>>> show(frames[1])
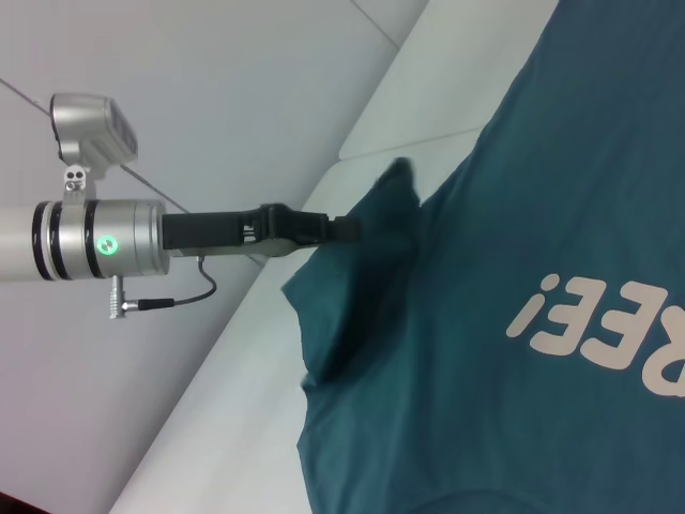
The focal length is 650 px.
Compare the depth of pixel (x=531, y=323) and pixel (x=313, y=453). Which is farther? pixel (x=313, y=453)
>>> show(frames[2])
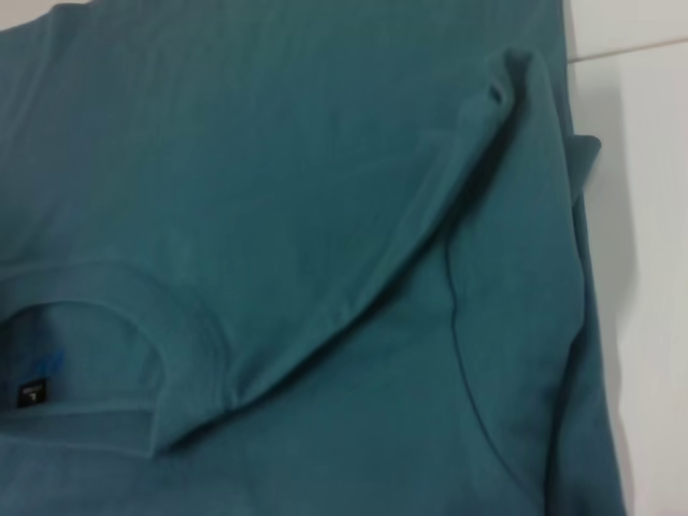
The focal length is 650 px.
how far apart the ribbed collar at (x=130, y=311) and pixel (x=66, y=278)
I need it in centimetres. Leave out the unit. 5.4
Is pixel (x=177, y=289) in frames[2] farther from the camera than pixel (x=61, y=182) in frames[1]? no
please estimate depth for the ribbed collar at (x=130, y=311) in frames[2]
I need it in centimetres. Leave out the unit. 31.6
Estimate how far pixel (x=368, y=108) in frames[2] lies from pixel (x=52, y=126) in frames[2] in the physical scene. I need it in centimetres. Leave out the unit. 22.3
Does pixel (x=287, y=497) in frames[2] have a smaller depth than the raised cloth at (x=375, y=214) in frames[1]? yes
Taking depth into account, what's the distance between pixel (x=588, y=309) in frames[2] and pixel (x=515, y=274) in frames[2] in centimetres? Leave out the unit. 2.9
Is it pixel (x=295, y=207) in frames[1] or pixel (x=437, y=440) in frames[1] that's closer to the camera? pixel (x=437, y=440) in frames[1]
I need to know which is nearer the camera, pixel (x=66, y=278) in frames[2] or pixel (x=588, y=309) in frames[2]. pixel (x=588, y=309) in frames[2]
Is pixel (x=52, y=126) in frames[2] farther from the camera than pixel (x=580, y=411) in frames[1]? yes
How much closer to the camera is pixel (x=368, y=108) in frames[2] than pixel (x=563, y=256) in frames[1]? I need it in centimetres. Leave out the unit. 10.5
